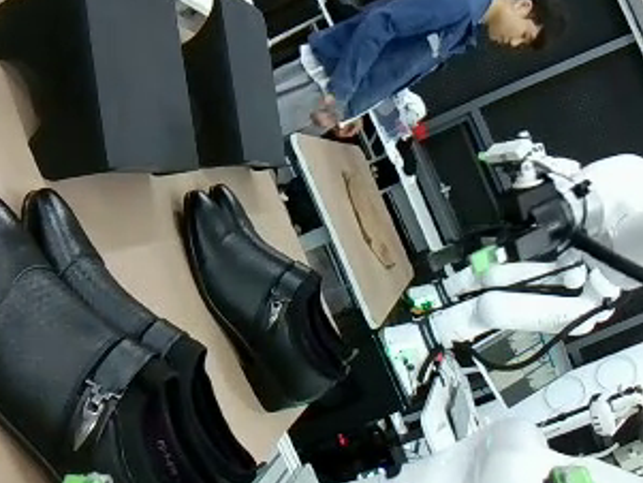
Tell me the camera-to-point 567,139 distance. 15.9 feet
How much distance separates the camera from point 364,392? 7.0 feet
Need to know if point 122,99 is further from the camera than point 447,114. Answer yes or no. no
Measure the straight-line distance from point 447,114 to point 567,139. 2.6 feet
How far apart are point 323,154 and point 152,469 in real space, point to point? 6.6 feet
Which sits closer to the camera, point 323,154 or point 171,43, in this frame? point 171,43
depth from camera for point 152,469 1.5 feet
